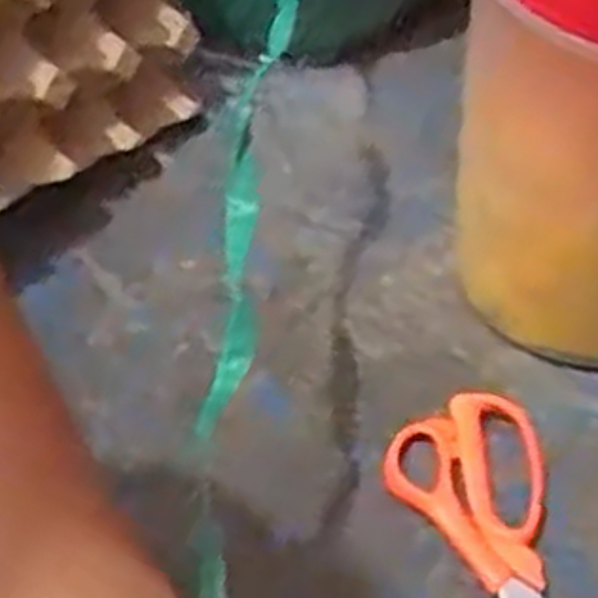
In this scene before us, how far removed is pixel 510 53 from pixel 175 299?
9.31 inches

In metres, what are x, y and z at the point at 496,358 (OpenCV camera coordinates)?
(0.099, 0.030, 0.631)

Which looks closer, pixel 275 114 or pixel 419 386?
pixel 419 386

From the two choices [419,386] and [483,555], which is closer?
[483,555]

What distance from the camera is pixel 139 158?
0.70 m

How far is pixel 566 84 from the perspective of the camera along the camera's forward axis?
1.592 ft

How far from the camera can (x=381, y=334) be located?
2.110 ft

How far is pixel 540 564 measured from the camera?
549 millimetres

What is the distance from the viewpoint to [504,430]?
1.948ft

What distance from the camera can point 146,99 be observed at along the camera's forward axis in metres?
0.69

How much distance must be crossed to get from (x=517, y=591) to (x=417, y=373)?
0.407 ft

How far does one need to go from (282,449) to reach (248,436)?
0.74 inches

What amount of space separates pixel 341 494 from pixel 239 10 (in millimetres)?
300

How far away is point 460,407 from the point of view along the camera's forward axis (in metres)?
0.60

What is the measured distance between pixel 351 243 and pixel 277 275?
0.04 metres

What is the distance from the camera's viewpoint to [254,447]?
1.959 feet

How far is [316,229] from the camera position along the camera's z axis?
68.7 centimetres

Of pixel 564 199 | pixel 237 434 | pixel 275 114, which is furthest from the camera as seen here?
pixel 275 114

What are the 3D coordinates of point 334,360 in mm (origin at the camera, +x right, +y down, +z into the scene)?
(18, 31, 631)

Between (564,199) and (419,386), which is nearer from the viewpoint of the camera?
(564,199)

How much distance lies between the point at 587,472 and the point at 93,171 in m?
0.30

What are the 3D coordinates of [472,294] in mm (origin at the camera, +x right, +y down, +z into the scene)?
(87, -2, 632)

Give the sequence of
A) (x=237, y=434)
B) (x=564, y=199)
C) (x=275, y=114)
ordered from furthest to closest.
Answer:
(x=275, y=114) > (x=237, y=434) > (x=564, y=199)
